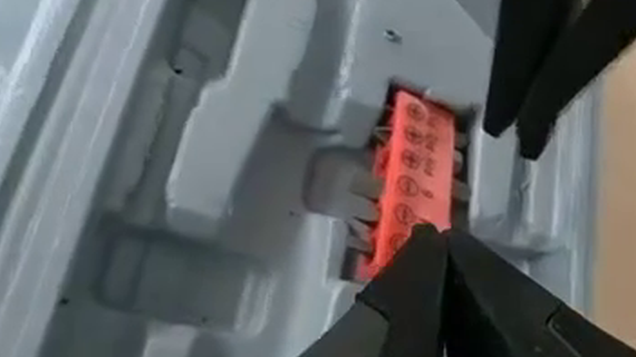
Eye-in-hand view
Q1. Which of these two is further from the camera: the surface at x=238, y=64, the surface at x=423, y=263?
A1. The surface at x=238, y=64.

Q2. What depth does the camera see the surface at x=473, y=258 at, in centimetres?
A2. Roughly 8.7 cm.

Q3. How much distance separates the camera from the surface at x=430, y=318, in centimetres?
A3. Roughly 6.9 cm.

